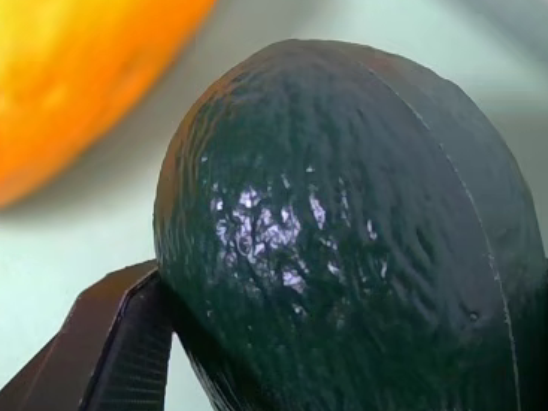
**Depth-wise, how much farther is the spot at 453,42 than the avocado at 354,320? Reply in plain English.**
It's 62 millimetres deeper.

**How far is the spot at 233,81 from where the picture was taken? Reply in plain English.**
The depth is 87 millimetres.

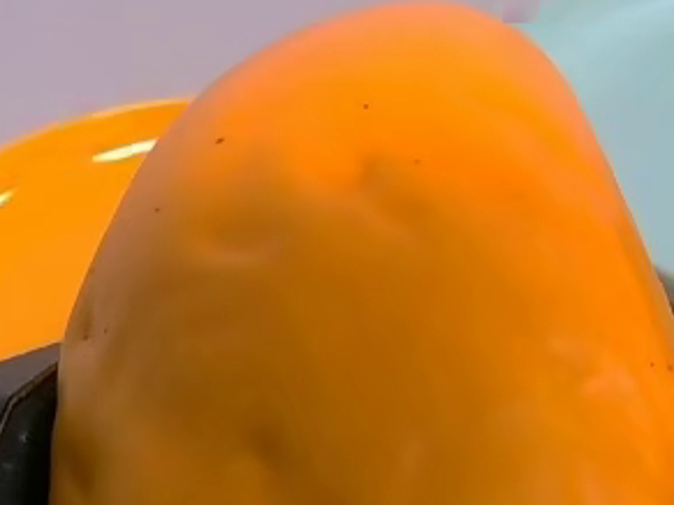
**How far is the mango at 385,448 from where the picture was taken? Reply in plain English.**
The depth is 62 millimetres.

